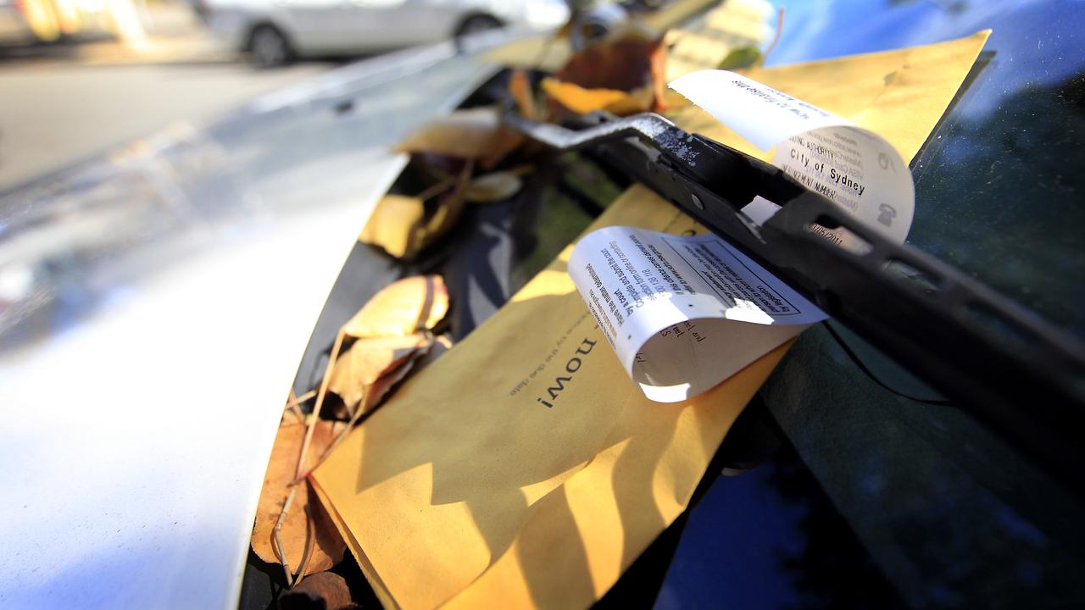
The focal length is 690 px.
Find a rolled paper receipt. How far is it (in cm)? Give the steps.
Position in the image: (712, 279)
Endpoints: (620, 360), (852, 126)
Size in pixels = sqrt((852 - 620)^2 + (360 - 126)^2) = 330 px
Real size: about 13.7 cm
Depth = focal length * real size / size in pixels = 690 * 13.7 / 330 = 28.6 cm
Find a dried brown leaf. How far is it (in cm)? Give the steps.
Position in the image: (297, 508)
Endpoints: (295, 424), (295, 571)
Size in pixels = 571 - 424 = 147 px
Real size: about 6.7 cm
Depth = focal length * real size / size in pixels = 690 * 6.7 / 147 = 31.4 cm
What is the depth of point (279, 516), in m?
0.307
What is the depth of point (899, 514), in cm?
24.3
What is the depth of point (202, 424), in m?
0.318
